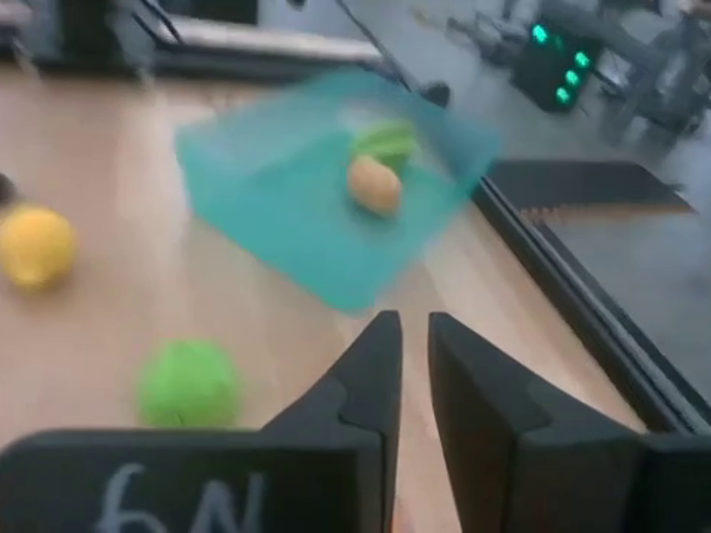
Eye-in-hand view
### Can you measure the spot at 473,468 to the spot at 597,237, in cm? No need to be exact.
~221 centimeters

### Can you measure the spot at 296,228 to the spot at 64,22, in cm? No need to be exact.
~37 centimeters

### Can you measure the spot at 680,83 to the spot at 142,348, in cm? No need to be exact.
~370 centimeters

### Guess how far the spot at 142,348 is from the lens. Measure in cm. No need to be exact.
That's 30 centimeters.

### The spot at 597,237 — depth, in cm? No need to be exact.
I'd estimate 203 centimeters.

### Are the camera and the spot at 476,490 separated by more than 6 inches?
no

